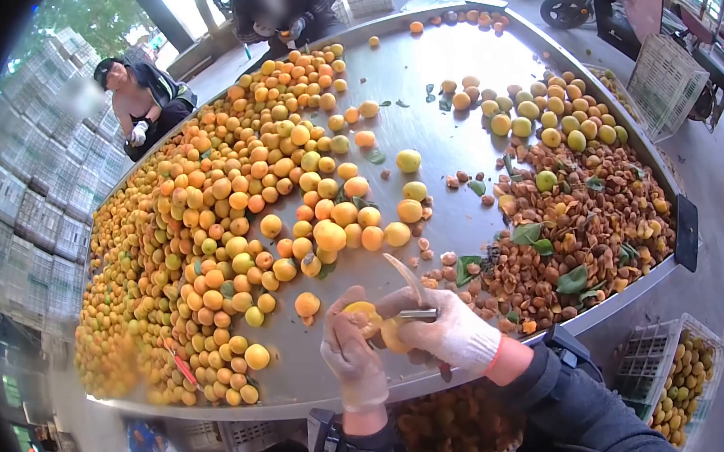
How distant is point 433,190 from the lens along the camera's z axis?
20.68 inches

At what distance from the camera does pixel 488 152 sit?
524 millimetres

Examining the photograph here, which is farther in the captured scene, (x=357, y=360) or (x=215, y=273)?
(x=215, y=273)

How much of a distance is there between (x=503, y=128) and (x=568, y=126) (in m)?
0.172

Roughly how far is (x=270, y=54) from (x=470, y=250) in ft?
4.442

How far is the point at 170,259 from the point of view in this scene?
574mm

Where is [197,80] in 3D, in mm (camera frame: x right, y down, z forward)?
(-1923, -1692, 2457)

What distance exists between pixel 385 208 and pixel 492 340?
34.7cm

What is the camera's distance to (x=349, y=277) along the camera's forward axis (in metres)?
0.507

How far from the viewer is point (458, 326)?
9.79 inches

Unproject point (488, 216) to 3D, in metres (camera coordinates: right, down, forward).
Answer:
(0.226, -0.019, 0.462)

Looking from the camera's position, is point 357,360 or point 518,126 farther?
point 518,126

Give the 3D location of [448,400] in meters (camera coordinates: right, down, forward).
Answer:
(0.190, 0.396, 0.514)

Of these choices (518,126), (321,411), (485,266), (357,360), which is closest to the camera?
(357,360)

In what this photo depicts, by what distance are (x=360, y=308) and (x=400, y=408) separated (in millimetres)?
467

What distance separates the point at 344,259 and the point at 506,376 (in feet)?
1.138

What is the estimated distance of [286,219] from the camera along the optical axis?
60.9cm

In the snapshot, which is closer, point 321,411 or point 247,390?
point 321,411

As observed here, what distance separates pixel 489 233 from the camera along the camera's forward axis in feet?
1.464

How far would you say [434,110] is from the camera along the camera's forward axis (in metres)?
0.603

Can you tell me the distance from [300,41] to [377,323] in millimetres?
1275

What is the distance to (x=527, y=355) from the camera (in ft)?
0.755

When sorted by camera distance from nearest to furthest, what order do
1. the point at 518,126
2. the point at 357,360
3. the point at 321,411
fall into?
the point at 357,360
the point at 321,411
the point at 518,126
